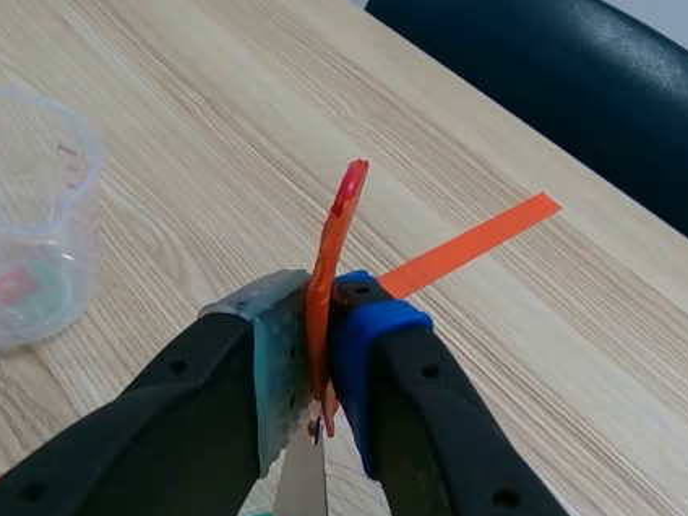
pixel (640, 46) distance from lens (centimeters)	51
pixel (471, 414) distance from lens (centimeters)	8
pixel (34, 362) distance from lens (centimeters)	30
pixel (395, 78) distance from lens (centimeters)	53
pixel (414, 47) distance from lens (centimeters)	58
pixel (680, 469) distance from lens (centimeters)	31
